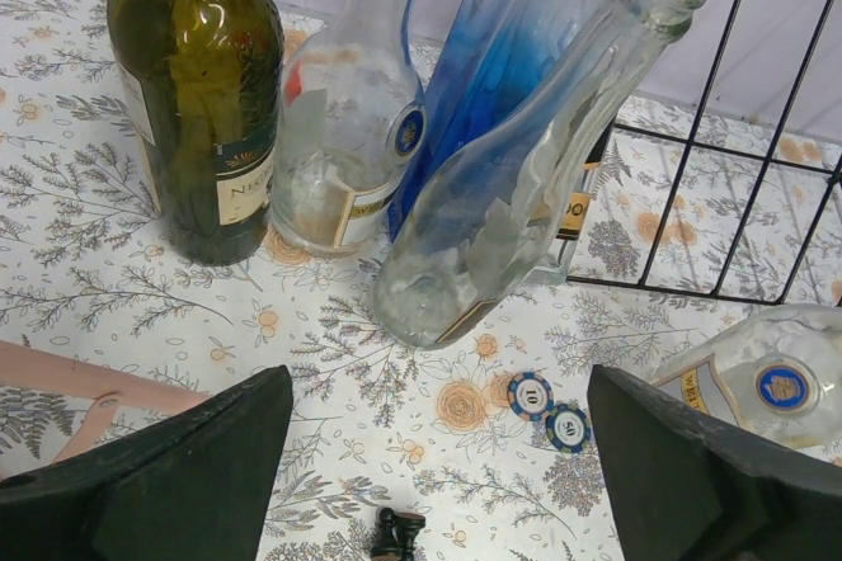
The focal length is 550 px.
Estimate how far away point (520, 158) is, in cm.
25.4
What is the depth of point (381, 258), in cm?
44.3
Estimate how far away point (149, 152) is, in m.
0.287
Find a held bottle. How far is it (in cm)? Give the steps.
Position in the image: (796, 382)
Opposite edges: (764, 309), (830, 441)
Size in the image = sqrt((830 - 764)^2 + (441 - 309)^2) = 148 px
Actual size ≈ 8.4 cm
Distance = focal length * actual size / size in the image = 550 * 8.4 / 148 = 31.2 cm
